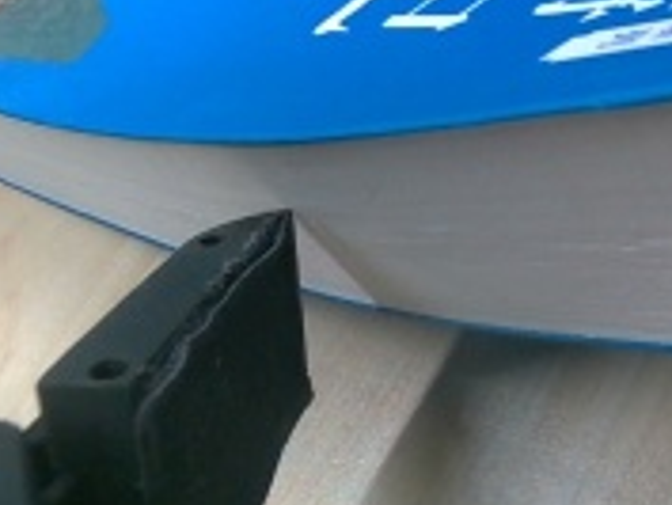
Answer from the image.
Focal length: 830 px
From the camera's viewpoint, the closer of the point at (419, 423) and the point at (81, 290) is the point at (419, 423).
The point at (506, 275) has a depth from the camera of 8.8 cm.
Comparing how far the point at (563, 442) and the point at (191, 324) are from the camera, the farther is the point at (563, 442).
